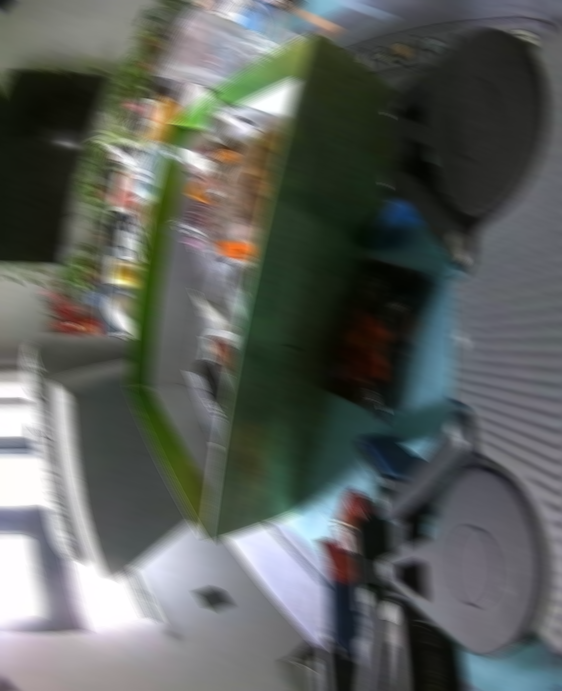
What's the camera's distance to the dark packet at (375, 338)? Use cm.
14.1

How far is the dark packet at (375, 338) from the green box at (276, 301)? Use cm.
4.8

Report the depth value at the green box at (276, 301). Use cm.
13.0

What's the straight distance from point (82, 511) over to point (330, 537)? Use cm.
57.3

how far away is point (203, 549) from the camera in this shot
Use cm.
104.6

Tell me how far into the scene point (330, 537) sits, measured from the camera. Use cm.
17.5

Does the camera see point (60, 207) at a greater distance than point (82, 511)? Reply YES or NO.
YES

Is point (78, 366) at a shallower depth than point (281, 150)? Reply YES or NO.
NO

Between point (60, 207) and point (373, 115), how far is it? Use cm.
256.9

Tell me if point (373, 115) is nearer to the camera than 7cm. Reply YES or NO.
NO

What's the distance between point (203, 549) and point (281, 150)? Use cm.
133.6

